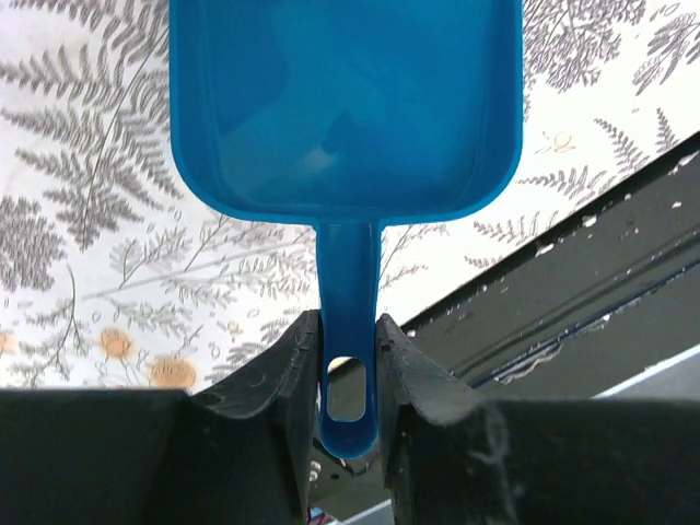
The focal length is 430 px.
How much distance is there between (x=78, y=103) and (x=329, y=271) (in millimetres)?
145

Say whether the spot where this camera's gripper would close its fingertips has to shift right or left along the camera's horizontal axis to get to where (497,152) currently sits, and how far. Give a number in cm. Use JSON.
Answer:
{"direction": "right", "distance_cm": 5.1}

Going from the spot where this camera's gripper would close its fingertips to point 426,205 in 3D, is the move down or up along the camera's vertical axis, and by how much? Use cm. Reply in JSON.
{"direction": "up", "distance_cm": 4.1}

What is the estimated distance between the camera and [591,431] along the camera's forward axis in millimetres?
33

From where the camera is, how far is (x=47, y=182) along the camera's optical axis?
0.673 ft

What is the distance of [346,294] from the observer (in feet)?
0.461

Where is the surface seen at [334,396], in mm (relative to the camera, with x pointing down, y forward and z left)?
(84, 277, 11)

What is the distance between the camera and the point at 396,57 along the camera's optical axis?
150 mm

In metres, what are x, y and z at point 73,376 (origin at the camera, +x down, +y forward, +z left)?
(0.070, 0.267, 0.176)

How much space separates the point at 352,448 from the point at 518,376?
16.2cm

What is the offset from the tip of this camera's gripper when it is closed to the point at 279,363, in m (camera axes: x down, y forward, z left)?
(0.002, -0.054, 0.014)

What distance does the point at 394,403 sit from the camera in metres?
0.076

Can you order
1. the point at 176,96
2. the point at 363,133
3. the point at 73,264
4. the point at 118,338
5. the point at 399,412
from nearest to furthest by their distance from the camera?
1. the point at 399,412
2. the point at 176,96
3. the point at 363,133
4. the point at 73,264
5. the point at 118,338

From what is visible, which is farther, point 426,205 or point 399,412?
point 426,205

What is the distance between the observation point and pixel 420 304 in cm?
24.4

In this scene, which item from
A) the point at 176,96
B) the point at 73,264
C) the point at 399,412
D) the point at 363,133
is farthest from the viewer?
the point at 73,264

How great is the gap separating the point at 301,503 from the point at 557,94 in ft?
0.631

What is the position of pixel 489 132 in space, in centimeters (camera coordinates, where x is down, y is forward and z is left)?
(-4.7, 15.1, -4.9)

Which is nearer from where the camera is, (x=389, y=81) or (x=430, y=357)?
(x=389, y=81)

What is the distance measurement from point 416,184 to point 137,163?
13.6 centimetres

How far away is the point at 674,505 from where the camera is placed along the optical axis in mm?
30

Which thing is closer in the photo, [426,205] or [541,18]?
[426,205]

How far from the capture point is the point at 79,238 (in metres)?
0.221

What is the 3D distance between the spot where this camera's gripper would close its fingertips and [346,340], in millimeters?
8

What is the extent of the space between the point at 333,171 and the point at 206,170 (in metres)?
0.044

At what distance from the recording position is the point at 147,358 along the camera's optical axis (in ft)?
0.855

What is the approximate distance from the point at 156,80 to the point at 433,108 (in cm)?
12.1
